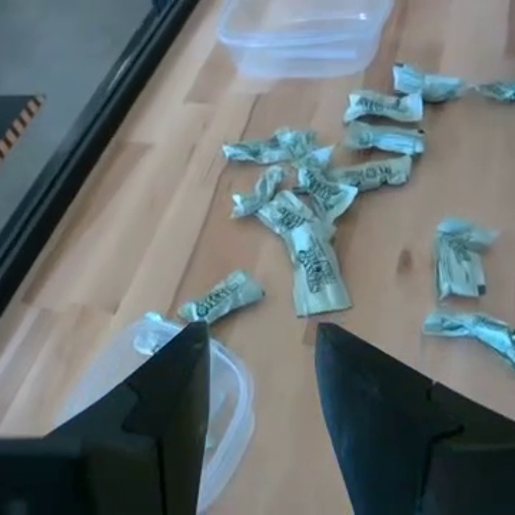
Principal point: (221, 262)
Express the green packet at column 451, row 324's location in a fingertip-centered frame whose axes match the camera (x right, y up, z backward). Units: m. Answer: (0.113, -0.014, -0.139)
